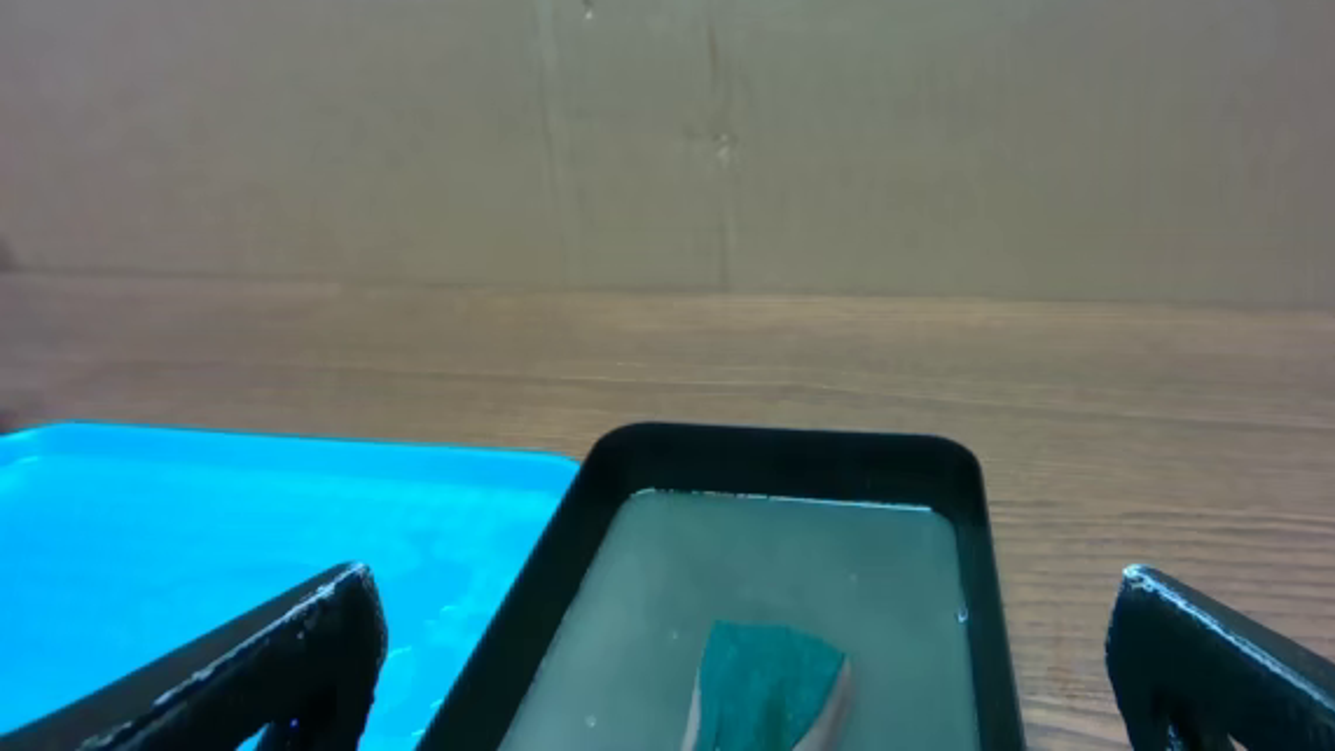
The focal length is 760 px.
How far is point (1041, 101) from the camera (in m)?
0.544
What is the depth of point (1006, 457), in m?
0.419
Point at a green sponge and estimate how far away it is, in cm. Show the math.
Position in the image: (772, 693)
Endpoints: (697, 686), (849, 686)
Apparent size = 849 - 697 = 152 px
Actual size ~ 5.5 cm
Distance from the camera = focal length * actual size / apparent size = 760 * 5.5 / 152 = 27.5 cm
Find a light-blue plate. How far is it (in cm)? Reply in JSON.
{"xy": [169, 525], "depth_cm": 40.5}
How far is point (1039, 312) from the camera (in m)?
0.582
